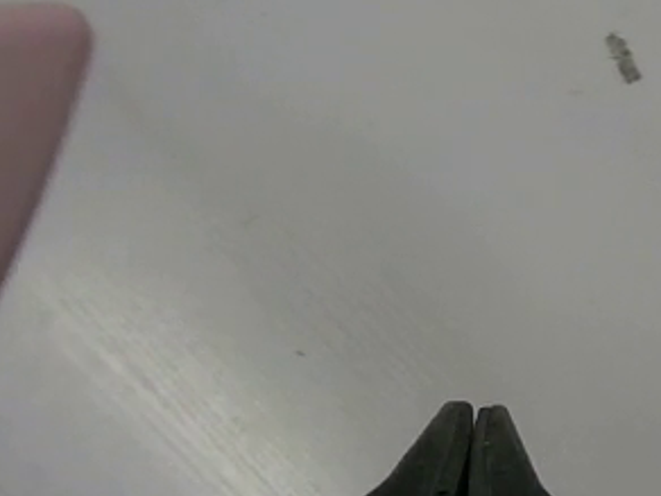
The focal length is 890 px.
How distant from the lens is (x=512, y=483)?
10.1cm

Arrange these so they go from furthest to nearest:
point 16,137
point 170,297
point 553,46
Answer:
point 553,46
point 170,297
point 16,137

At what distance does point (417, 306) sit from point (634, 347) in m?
0.10

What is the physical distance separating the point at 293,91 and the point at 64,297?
13.8 centimetres

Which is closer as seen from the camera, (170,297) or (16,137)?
(16,137)

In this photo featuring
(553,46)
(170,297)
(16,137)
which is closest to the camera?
(16,137)

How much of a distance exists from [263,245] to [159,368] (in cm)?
6.8

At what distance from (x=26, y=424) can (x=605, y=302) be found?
0.796 feet

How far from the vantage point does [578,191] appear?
41.2 cm

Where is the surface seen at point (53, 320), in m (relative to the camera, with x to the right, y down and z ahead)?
(-0.109, 0.030, 0.382)

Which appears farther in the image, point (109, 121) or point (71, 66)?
point (109, 121)

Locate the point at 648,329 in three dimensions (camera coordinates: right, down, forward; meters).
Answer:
(0.142, 0.036, 0.380)

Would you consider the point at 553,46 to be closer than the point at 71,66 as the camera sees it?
No

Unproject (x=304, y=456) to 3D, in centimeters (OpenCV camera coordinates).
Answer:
(-1.0, 8.3, 35.6)

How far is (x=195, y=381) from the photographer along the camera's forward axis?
14.57 inches

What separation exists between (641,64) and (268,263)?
21.9 centimetres

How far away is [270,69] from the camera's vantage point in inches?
17.27

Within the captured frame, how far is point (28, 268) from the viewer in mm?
392

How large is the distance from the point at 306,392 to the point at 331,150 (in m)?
0.12

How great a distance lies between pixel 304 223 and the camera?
402 mm

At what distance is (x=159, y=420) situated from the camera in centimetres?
36.3

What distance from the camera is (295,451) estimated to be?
0.36m

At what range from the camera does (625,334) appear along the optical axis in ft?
1.25
